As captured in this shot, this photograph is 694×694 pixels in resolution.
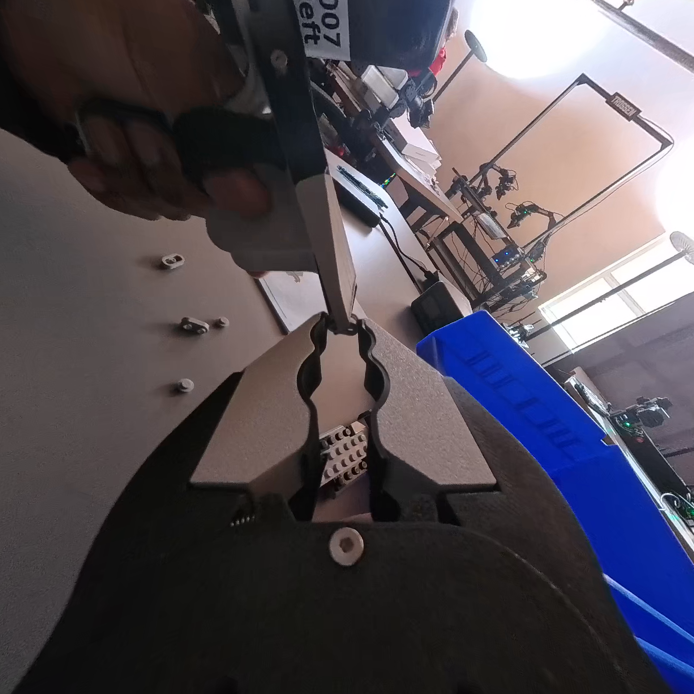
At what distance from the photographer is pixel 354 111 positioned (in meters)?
1.240

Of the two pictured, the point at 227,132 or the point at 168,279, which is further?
the point at 168,279

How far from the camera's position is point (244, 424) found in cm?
7.7

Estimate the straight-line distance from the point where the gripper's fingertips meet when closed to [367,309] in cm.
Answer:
20.1

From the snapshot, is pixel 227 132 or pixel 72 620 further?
pixel 227 132

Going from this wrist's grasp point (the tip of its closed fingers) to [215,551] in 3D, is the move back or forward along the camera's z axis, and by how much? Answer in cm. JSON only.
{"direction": "back", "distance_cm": 10.3}

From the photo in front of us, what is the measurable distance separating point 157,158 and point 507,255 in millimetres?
2756

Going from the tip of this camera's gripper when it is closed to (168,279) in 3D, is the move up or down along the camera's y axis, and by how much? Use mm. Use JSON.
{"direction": "up", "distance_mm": 30}

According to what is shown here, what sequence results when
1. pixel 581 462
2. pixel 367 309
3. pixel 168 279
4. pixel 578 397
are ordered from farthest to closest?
pixel 578 397 → pixel 581 462 → pixel 367 309 → pixel 168 279

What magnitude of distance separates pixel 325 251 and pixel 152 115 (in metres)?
0.094

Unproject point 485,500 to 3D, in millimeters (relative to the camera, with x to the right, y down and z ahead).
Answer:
(30, 33, 62)

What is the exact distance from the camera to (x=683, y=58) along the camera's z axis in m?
2.480

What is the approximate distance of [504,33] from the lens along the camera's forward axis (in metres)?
3.458

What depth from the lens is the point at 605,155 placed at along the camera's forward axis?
2900mm

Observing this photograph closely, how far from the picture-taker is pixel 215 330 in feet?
0.639

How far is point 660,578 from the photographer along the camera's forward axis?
10.91 inches

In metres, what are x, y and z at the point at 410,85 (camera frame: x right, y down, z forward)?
(0.243, -0.997, 1.110)

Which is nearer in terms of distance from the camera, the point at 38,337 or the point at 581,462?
the point at 38,337

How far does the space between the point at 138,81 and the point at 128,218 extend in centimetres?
10.8

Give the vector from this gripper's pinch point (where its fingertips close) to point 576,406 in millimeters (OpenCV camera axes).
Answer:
(268, 84, 186)

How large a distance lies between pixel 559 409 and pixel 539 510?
0.357 m

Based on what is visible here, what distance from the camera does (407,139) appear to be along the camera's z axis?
4.543 ft

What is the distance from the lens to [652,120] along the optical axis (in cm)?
270.8

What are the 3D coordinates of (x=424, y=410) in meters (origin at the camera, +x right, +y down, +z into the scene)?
(0.022, 0.018, 0.083)

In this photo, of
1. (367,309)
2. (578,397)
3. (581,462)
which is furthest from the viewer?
(578,397)

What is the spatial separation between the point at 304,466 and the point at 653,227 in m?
4.147

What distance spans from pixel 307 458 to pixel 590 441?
0.441m
